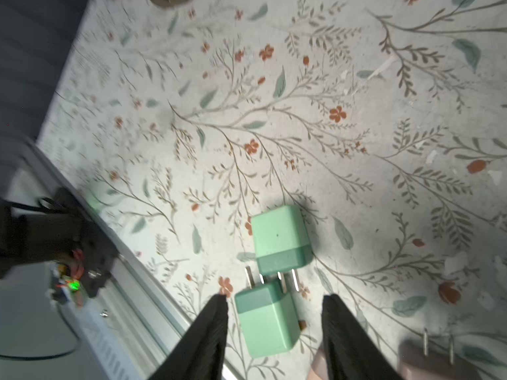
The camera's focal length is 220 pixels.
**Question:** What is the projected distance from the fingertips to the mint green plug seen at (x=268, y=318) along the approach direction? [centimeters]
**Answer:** 4.5 cm

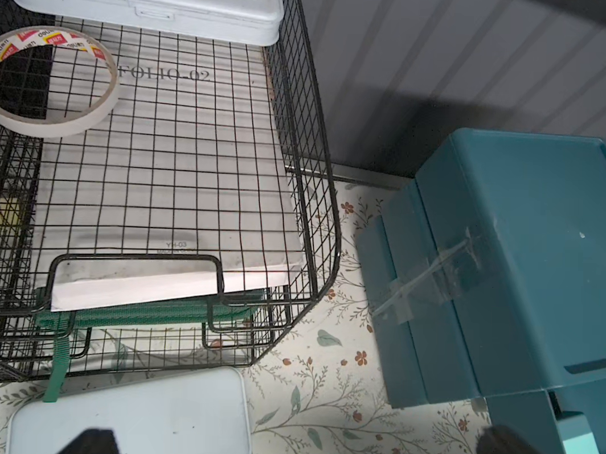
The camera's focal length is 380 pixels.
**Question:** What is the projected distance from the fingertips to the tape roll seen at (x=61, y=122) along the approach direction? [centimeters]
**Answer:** 18.2 cm

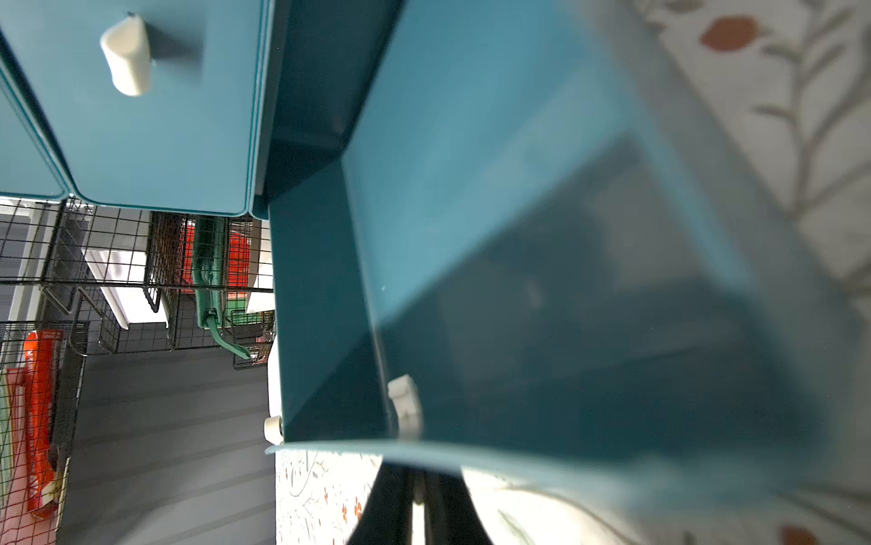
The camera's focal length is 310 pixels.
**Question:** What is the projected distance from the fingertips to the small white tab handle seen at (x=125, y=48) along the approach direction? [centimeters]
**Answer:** 4.5 cm

